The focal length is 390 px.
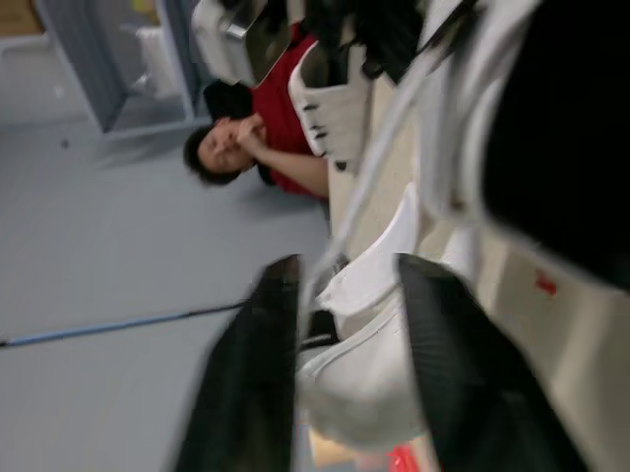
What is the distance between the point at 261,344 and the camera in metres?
0.07

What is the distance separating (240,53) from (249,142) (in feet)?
2.86

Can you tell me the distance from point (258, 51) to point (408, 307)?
6.22 inches

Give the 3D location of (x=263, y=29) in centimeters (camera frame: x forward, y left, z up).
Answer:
(18.7, 2.6, 10.1)

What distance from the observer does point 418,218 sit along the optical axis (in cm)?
18.1

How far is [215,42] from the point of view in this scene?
0.18 metres

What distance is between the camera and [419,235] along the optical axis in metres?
0.18

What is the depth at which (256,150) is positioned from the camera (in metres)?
1.03

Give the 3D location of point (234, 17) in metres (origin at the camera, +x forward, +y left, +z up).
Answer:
(0.176, 0.038, 0.101)

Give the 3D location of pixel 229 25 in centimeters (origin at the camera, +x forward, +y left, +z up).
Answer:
(17.5, 4.0, 9.7)

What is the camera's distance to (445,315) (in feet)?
0.23

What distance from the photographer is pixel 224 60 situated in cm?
19.4

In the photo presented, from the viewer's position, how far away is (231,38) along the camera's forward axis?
7.01 inches

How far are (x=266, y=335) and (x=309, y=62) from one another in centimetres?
42.9

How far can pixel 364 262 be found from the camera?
22.2cm
